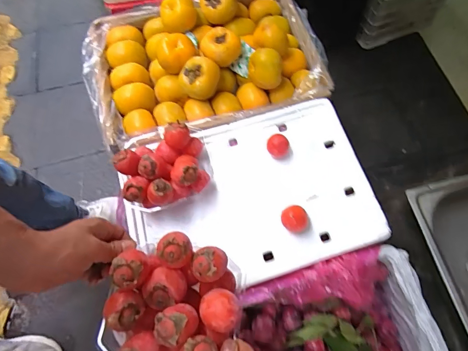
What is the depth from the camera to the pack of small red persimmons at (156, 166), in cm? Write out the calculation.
Edges: (119, 173), (202, 141)
True size across the line of sight ≈ 15.3 cm
Size in the image = √((202 − 119)² + (173 − 141)²) = 89 px
Focal length ≈ 350 px
Depth = focal length × true size / size in the image = 350 × 15.3 / 89 = 60.2 cm
